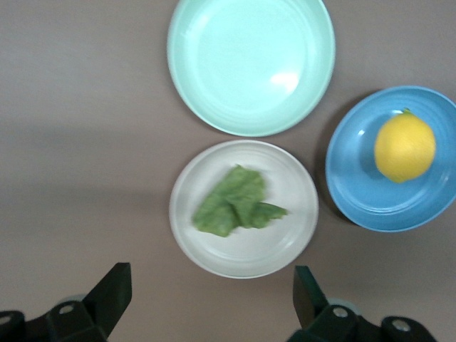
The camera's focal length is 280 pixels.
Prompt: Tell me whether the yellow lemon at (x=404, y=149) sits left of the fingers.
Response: no

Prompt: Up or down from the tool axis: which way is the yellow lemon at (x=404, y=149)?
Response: The gripper should go up.

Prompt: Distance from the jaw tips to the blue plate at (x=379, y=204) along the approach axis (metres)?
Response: Approximately 0.229 metres.

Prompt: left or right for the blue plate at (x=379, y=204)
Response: Confirmed: right.

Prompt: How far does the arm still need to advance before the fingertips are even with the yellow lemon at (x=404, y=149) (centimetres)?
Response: About 16.7 centimetres, forward only.

